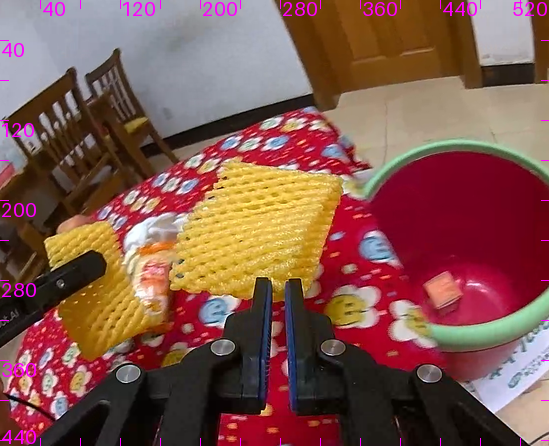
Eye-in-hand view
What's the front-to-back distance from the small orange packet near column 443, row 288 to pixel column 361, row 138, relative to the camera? approximately 969 mm
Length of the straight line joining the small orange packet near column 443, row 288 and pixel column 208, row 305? approximately 339 mm
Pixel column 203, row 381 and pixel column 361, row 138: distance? approximately 1438 mm
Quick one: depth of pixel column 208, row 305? approximately 263 mm
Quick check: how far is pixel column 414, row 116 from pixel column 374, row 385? approximately 1528 mm
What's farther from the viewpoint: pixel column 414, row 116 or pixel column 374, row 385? pixel column 414, row 116
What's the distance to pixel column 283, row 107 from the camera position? approximately 1806 mm
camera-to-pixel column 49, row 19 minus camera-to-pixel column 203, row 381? approximately 1512 mm
